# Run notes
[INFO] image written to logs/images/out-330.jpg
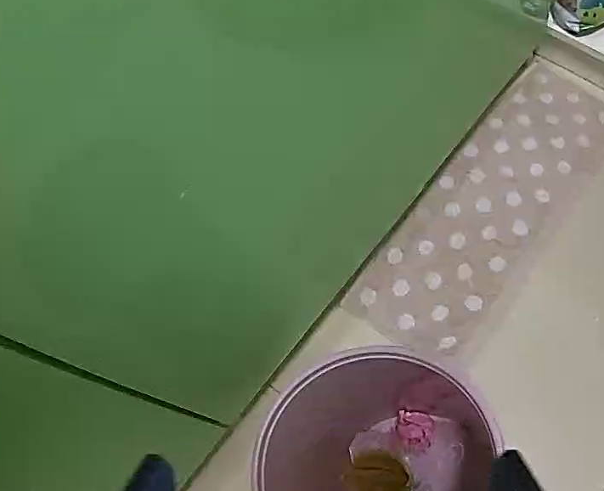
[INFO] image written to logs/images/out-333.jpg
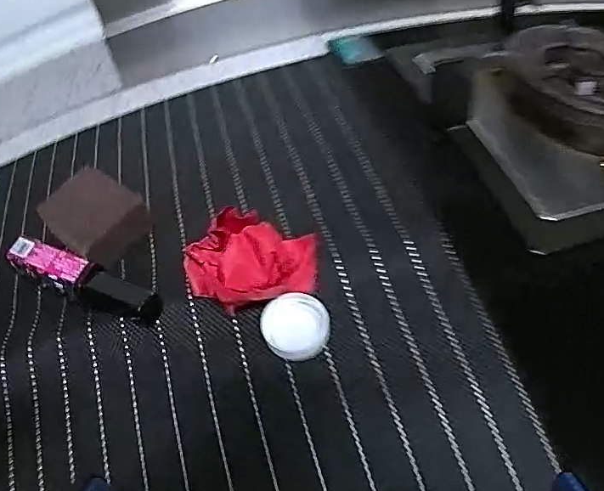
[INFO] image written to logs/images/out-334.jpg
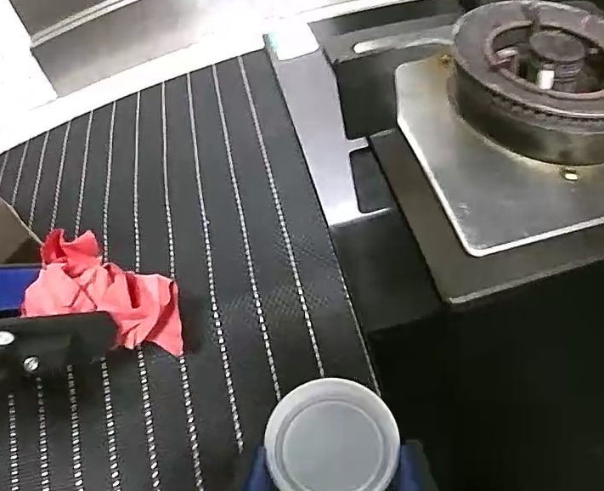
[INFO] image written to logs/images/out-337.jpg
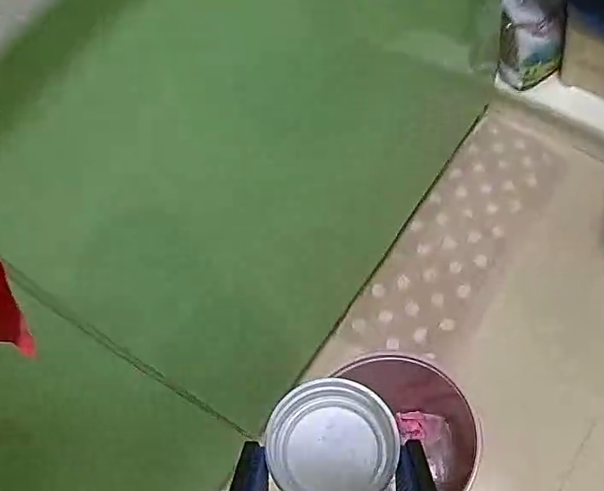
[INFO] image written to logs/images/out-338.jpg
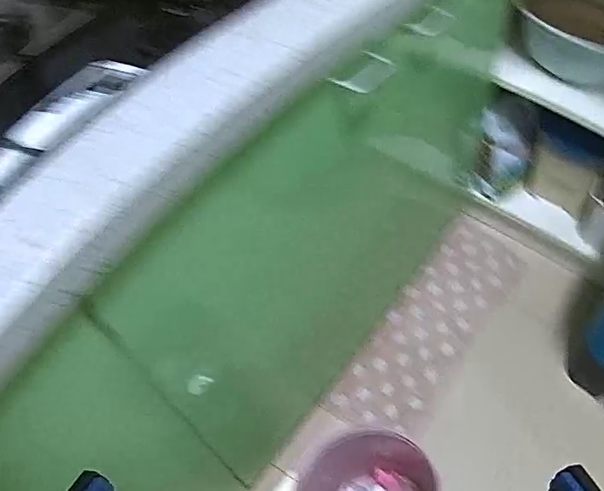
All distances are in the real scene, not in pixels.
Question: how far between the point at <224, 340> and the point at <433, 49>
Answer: 443 millimetres

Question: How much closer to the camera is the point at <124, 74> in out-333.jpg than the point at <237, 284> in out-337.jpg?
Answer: 102 millimetres

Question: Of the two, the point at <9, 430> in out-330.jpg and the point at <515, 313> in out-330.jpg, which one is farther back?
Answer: the point at <515, 313> in out-330.jpg

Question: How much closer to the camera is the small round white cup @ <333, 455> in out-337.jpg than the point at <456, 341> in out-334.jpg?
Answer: 94 millimetres

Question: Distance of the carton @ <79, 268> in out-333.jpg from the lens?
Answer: 276 millimetres

